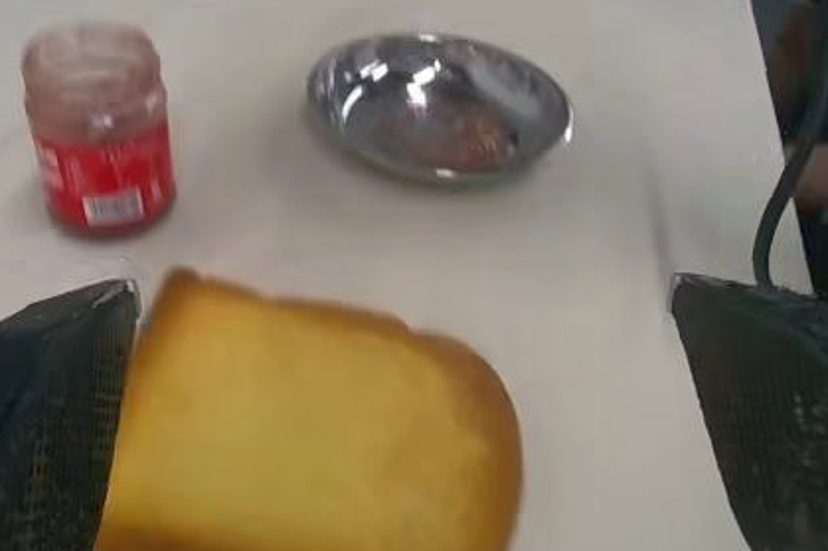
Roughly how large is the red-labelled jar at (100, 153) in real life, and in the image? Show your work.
Physical span ≈ 9.2 cm
Edges: (87, 25), (109, 231)
Apparent span = √((109 − 87)² + (231 − 25)²) = 207 px
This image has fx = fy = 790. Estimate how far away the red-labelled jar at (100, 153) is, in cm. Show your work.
Depth = focal length × physical span ÷ apparent span = 790 × 9.2 ÷ 207 = 35.1 cm
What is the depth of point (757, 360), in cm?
8.0
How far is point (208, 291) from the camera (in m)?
0.317
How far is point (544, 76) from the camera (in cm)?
45.5
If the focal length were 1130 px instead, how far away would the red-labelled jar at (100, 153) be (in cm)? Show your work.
Depth = focal length × physical span ÷ apparent span = 1130 × 9.2 ÷ 207 = 50.2 cm
